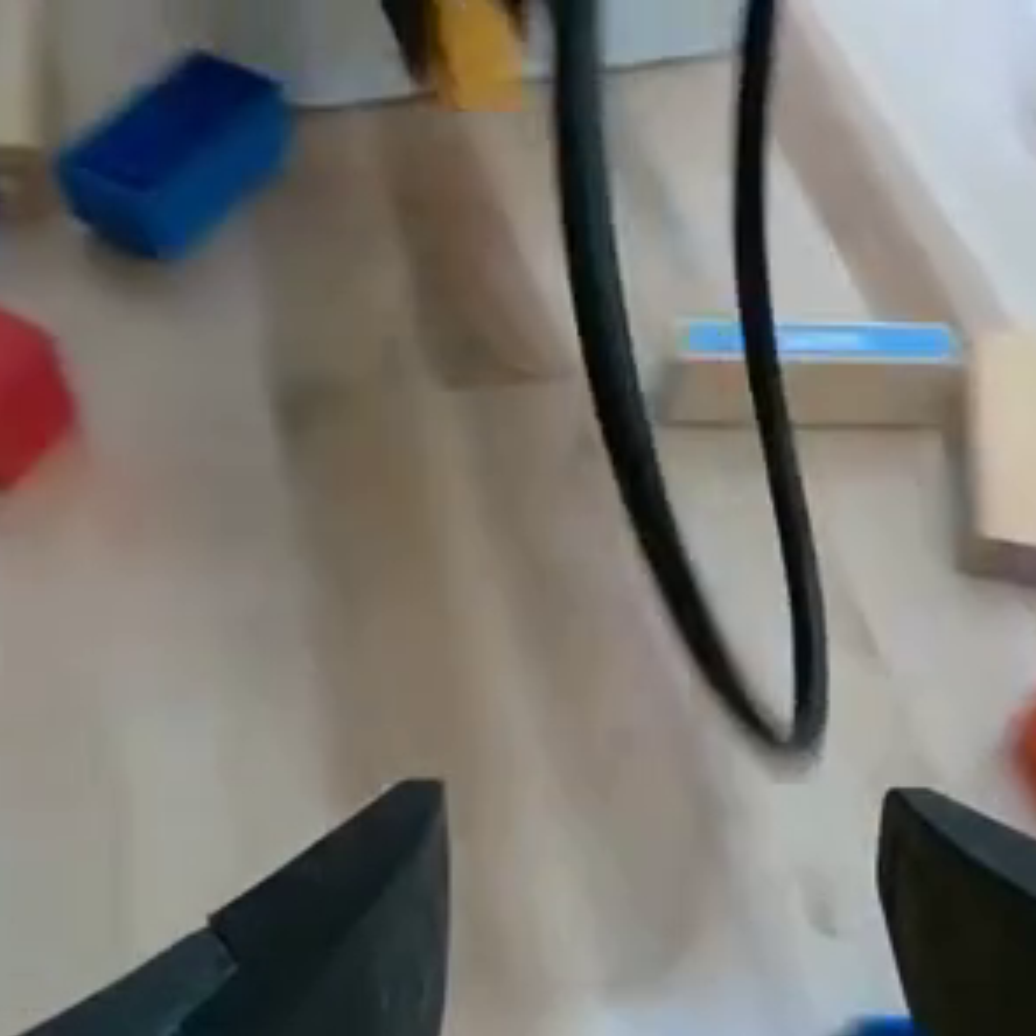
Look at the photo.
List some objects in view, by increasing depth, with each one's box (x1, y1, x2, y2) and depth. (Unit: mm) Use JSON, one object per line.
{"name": "wooden block", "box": [658, 318, 962, 427], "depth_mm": 293}
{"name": "blue toy brick", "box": [60, 52, 294, 259], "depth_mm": 304}

